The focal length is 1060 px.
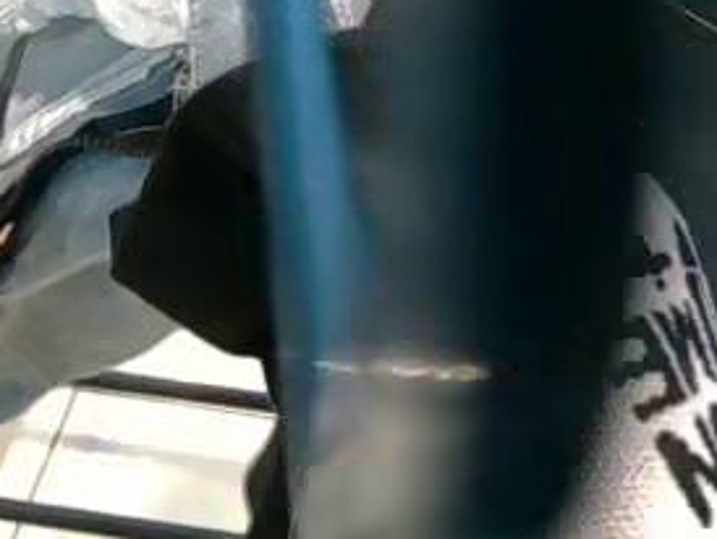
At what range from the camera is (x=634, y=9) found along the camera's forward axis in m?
0.124

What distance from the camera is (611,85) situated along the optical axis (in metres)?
0.101

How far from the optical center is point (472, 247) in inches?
3.46

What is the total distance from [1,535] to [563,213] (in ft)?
2.800

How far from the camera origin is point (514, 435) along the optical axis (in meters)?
0.080

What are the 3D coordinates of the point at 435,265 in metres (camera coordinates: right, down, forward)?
(0.007, 0.000, 0.089)

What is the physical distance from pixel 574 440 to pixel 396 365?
0.052ft

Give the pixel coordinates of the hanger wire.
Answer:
(276, 66)

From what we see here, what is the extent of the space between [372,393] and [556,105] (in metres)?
0.028

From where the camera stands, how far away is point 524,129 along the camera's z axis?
86mm

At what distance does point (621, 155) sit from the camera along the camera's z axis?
8.7 centimetres

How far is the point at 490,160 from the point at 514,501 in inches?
1.05

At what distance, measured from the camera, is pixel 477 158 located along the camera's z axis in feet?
0.284

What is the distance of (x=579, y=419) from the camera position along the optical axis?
0.262ft

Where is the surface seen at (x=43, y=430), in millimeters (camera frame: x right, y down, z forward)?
(-265, 134, 922)
